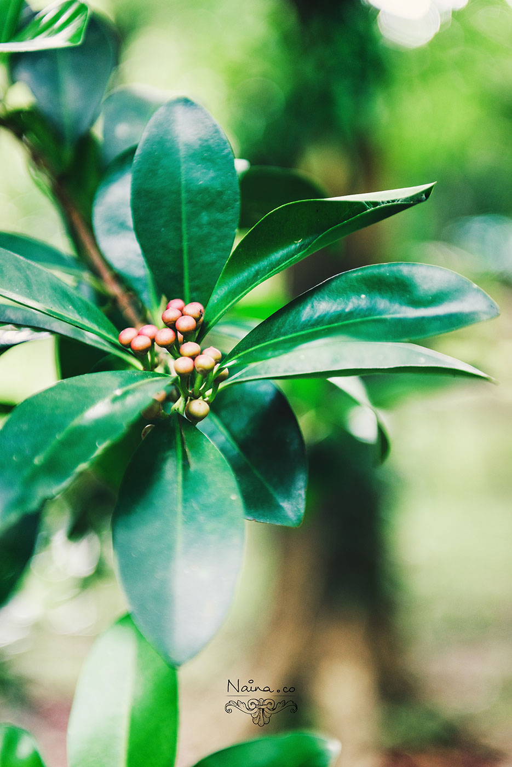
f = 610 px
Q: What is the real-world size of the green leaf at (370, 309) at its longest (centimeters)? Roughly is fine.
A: Approximately 9 centimetres.
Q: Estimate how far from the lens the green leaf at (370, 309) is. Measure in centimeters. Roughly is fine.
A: Approximately 22 centimetres.
